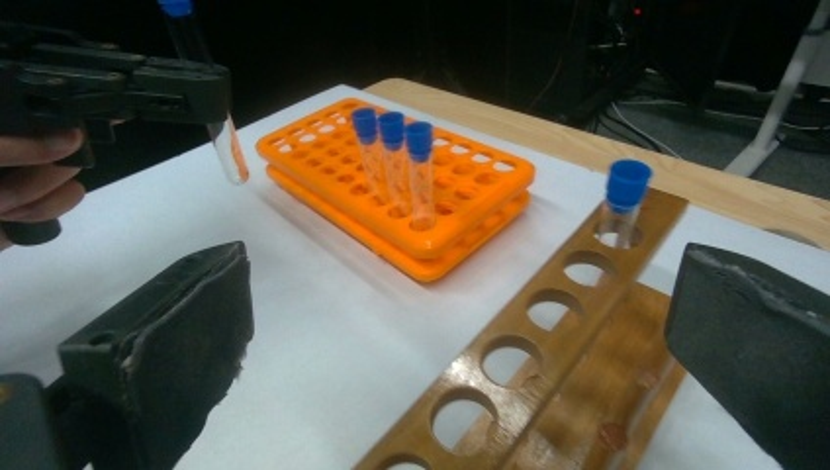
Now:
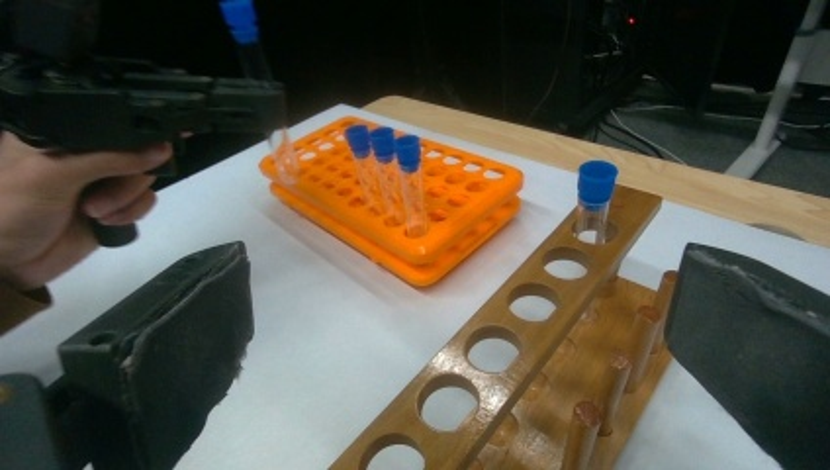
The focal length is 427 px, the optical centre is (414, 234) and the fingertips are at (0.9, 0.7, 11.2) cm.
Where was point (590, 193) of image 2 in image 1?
[620, 194]
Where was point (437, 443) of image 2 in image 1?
[452, 466]
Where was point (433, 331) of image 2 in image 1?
[438, 330]
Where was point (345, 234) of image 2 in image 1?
[345, 222]
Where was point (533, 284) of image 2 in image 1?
[553, 290]
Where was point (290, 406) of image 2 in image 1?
[286, 405]
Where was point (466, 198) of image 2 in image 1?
[475, 191]
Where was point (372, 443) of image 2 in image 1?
[383, 461]
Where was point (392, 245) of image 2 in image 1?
[396, 238]
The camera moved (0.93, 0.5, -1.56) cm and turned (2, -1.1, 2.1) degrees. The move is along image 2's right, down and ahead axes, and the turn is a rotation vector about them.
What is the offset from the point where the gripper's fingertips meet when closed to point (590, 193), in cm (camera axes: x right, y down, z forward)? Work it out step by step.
In image 1: (620, 194)
Lens distortion: small
Without the rotation = (620, 194) rotated by (-2, 1.1, -2.1) degrees = (628, 201)
Disparity in x = 628 - 590 = 38 px
Pixels from centre = 628 - 414 = 214 px
Depth = (focal length * move right - pixels from centre * move ahead) / disparity = (427 * 0.93 - 214 * (-1.56)) / 38 = (397.11 - (-333.84)) / 38 = 730.95 / 38 = 19.2 cm
Right of the camera = (x - centre x) * depth / focal length = (590 - 414) * 19.2 / 427 = 7.9 cm
Down from the camera = (y - centre y) * depth / focal length = (193 - 234) * 19.2 / 427 = -1.8 cm
From the fingertips = (right, down, depth) - fingertips = (7.9, -1.8, 19.2) - (0.9, 0.7, 11.2) = (7.0, -2.5, 8.0) cm
If I closed now, would that point be between the fingertips? no
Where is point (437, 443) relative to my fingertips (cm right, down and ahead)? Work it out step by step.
In image 1: (452, 466)
Lens distortion: small
Without the rotation = (452, 466) rotated by (-2, 1.1, -2.1) degrees = (470, 484)
Disparity in y = 484 - 443 = 41 px
Pixels from centre = 484 - 234 = 250 px
Depth = (focal length * move down - pixels from centre * move ahead) / disparity = (427 * 0.5 - 250 * (-1.56)) / 41 = (213.5 - (-390)) / 41 = 603.5 / 41 = 14.7 cm
Right of the camera = (x - centre x) * depth / focal length = (437 - 414) * 14.7 / 427 = 0.8 cm
Down from the camera = (y - centre y) * depth / focal length = (443 - 234) * 14.7 / 427 = 7.2 cm
From the fingertips = (right, down, depth) - fingertips = (0.8, 7.2, 14.7) - (0.9, 0.7, 11.2) = (-0.1, 6.5, 3.5) cm
If I closed now, would that point be between the fingertips? no
